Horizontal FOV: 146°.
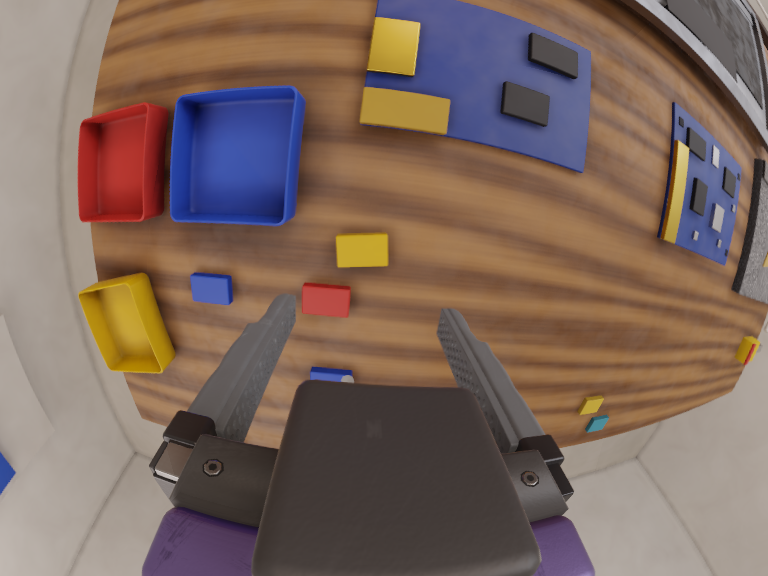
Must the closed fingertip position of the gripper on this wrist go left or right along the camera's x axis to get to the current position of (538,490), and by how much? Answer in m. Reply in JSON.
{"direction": "right", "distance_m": 0.042}

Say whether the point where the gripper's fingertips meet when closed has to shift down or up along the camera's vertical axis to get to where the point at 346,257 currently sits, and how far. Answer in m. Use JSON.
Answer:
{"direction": "up", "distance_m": 0.048}

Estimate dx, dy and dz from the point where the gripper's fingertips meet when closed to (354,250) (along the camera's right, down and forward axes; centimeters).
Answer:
(-2.3, -5.6, 15.6)

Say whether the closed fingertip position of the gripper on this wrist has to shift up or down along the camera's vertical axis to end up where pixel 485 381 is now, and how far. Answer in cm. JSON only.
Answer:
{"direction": "down", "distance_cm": 2.0}

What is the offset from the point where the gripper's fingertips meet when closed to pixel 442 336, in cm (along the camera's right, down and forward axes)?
(4.0, 1.1, -0.9)

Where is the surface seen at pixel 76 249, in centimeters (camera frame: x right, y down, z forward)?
(-167.0, -20.9, 102.1)

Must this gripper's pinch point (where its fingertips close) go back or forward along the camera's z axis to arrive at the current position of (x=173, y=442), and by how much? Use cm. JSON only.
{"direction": "back", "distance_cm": 11.1}

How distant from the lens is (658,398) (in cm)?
49.6

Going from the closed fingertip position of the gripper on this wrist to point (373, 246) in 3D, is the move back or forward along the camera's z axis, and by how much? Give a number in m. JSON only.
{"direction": "forward", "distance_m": 0.156}

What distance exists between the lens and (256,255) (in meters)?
0.33

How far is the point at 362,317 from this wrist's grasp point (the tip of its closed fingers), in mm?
203

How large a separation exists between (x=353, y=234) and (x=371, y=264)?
1.51 inches

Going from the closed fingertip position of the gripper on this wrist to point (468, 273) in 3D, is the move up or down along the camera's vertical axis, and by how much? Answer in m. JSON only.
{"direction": "up", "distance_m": 0.033}

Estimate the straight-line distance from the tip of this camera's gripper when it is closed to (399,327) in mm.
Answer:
213

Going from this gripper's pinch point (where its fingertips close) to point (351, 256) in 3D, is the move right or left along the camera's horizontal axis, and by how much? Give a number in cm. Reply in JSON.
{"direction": "left", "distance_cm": 2.6}

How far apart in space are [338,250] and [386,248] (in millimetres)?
52

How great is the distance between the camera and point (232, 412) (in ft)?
0.25

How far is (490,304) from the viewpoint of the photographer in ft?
1.22

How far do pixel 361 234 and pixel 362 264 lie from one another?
3.3 cm

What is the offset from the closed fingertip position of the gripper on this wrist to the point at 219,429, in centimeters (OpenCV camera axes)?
(-3.6, 2.4, -10.0)
